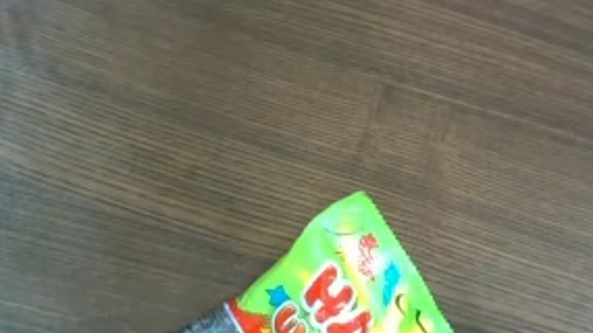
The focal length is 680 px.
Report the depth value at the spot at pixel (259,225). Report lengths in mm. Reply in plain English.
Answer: It's roughly 325 millimeters from the lens.
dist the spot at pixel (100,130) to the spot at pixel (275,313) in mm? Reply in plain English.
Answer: Straight line: 119 millimeters.
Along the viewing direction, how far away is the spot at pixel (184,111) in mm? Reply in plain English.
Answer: The spot at pixel (184,111) sits about 326 millimeters away.
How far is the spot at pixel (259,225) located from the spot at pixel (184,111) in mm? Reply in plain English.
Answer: My estimate is 66 millimeters.
